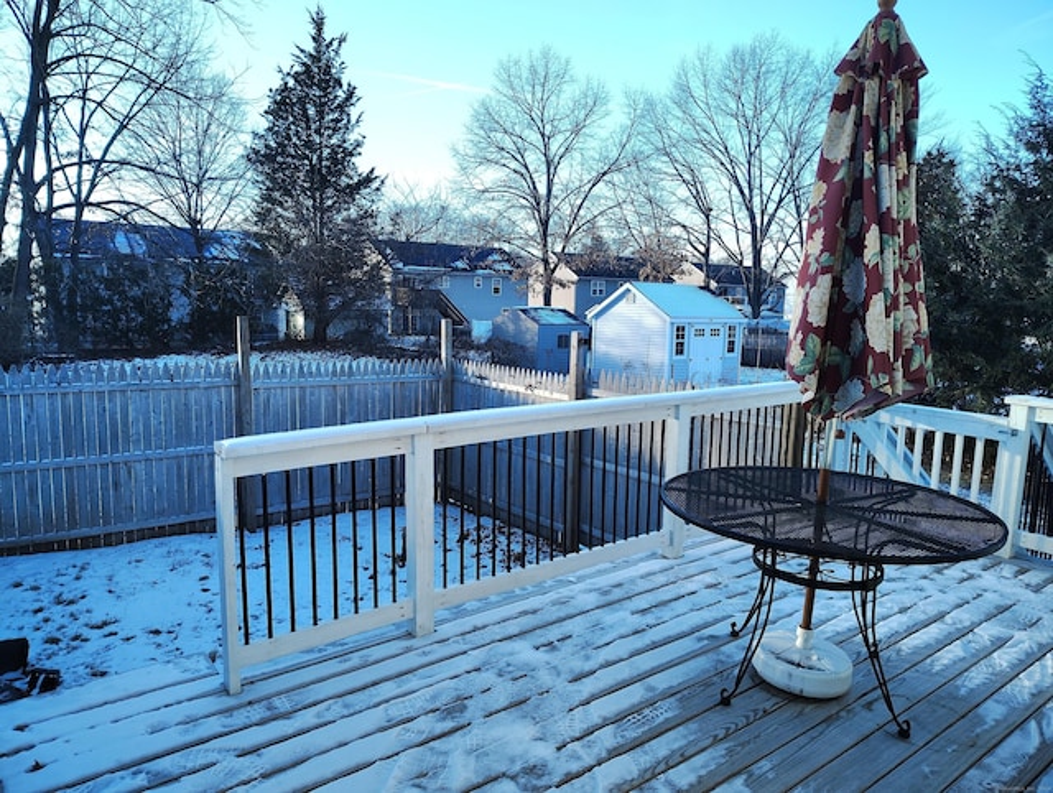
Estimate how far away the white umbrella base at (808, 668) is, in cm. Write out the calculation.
Edge pixels: (755, 652), (852, 680)
Real size ≈ 33.7 cm
Apparent size = √((852 − 755)² + (680 − 652)²) = 101 px
Focal length ≈ 690 px
Depth = focal length × real size ÷ apparent size = 690 × 33.7 ÷ 101 = 230.2 cm
